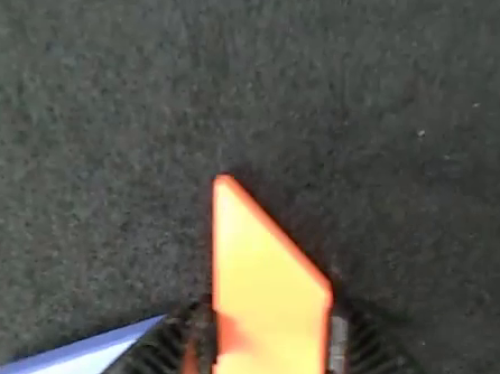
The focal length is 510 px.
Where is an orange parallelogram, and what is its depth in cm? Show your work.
Pixel: (266, 286)
Edges: (218, 321), (329, 321)
Apparent size = 329 − 218 = 111 px
True size ≈ 2.6 cm
Depth = focal length × true size / apparent size = 510 × 2.6 / 111 = 11.9 cm
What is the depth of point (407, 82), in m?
0.103
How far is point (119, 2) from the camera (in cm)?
10.0
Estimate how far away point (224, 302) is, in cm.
11.9
